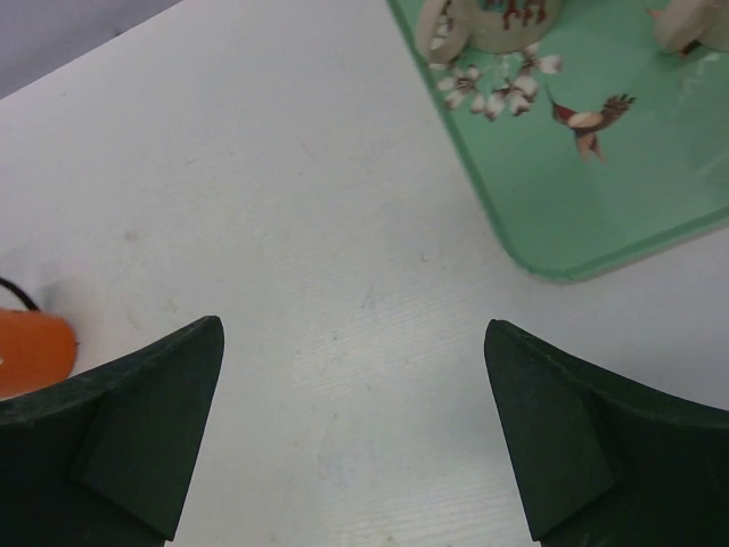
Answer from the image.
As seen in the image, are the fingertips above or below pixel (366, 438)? In the image, the fingertips are above pixel (366, 438).
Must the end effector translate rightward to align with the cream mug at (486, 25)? Yes.
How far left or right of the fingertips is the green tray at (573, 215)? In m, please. The lateral offset of the green tray at (573, 215) from the gripper fingertips is 0.167 meters to the right.
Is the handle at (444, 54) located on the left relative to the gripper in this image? No.
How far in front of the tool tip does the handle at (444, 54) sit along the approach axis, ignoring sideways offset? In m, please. The gripper's remaining advance to be level with the handle at (444, 54) is 0.302 meters.
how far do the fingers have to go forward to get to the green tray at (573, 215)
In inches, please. For the fingertips to be even with the green tray at (573, 215), the arm must advance 6.9 inches.
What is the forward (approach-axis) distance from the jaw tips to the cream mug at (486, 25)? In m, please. The approach-axis offset between the TCP and the cream mug at (486, 25) is 0.300 meters.
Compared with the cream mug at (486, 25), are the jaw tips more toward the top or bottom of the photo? The jaw tips are closer to the bottom edge than the cream mug at (486, 25).
